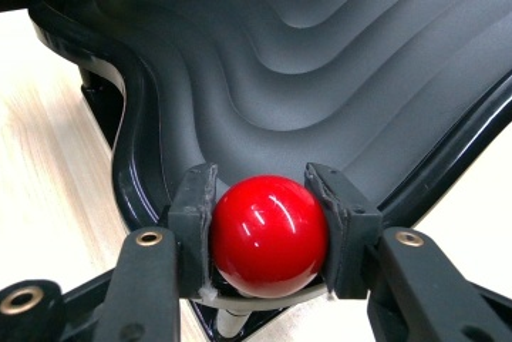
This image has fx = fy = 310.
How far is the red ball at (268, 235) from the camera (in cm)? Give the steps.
True size ≈ 3.2 cm
Endpoints: (268, 175), (268, 297)
Size in the image = 297 - 175 = 122 px
Depth = focal length * true size / size in the image = 310 * 3.2 / 122 = 8.1 cm
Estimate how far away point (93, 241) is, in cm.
21.8
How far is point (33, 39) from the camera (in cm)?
35.5
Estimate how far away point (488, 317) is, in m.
0.05
